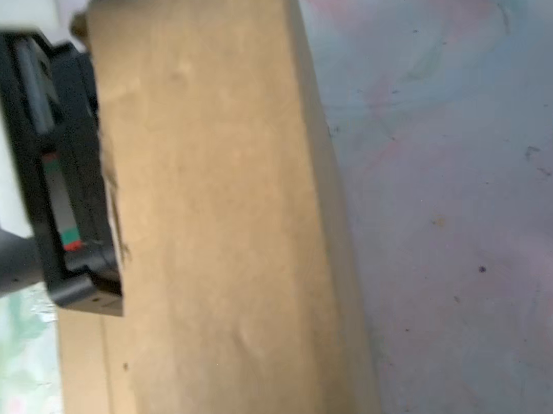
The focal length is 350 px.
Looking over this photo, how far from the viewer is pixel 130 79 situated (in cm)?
7.8

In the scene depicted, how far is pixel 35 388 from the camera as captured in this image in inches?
12.28

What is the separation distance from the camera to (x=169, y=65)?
76 millimetres

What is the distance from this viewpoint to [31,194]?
0.335 ft

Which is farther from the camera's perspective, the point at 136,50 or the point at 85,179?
the point at 85,179

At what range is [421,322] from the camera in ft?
0.646

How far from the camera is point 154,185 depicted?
0.235ft

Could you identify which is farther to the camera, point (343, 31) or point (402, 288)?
point (343, 31)

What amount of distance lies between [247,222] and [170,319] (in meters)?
0.025

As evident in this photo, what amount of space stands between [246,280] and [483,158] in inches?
7.32

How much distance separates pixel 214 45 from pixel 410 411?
0.204 metres

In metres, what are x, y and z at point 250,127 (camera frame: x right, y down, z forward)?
(-0.005, -0.014, 0.070)

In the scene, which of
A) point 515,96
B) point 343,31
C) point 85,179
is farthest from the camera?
point 343,31

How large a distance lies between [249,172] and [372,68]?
19.5 cm

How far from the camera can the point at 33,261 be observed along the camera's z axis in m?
0.119

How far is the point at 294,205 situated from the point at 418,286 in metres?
0.163

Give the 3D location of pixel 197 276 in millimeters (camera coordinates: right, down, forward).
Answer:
(-16, 13, 68)

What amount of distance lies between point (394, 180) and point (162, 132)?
0.569 ft

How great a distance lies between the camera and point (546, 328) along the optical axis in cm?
17.5

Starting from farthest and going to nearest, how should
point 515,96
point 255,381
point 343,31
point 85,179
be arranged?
point 343,31 → point 515,96 → point 85,179 → point 255,381

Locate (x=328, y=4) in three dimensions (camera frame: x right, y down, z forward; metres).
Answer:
(0.035, -0.126, 0.256)

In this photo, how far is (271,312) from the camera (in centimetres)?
6.5

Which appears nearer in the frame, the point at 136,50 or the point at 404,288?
the point at 136,50
